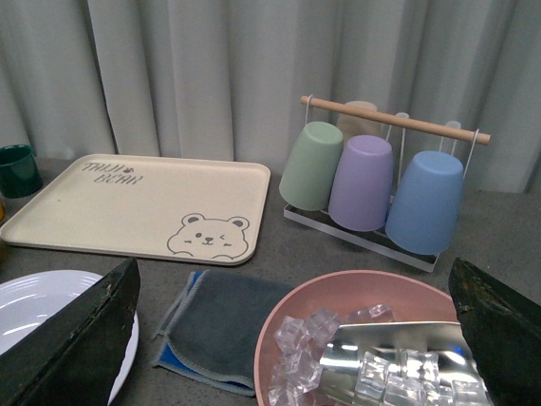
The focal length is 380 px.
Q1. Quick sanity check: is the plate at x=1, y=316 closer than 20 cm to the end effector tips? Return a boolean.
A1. false

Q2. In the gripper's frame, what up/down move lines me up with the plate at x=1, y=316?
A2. down: 25.6 cm

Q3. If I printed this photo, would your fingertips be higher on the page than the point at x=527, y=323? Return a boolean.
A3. true

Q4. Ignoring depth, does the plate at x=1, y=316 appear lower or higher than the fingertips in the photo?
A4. lower

